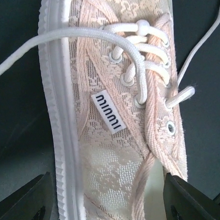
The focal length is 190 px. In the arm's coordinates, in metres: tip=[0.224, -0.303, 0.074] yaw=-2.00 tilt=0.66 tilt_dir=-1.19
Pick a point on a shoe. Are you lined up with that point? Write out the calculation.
Shoe: pixel (112, 160)
Where the gripper would land if it went straight down: (97, 178)
Gap right in the image: about 0.008 m
Gap up in the image: about 0.010 m
Image right, in the arm's axes = (cos(yaw), sin(yaw)) = (cos(-2.00), sin(-2.00)) = (-0.416, -0.909)
Image up, in the arm's axes = (-sin(yaw), cos(yaw)) = (0.909, -0.416)
Move = gap right * image right + gap up * image up = 0.008 * (-0.416, -0.909) + 0.010 * (0.909, -0.416) = (0.006, -0.011) m
New position = tip + move = (0.224, -0.303) + (0.006, -0.011) = (0.230, -0.314) m
Length of the move = sqrt(0.006^2 + (-0.011)^2) = 0.013 m
Lined up (within 0.02 m)? 0.013 < 0.02, so yes
